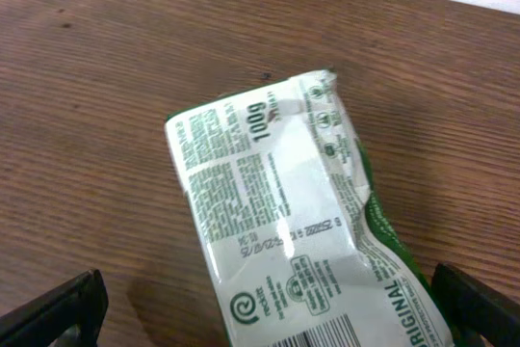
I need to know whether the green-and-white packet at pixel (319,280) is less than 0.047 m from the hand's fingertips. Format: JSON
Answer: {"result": true}
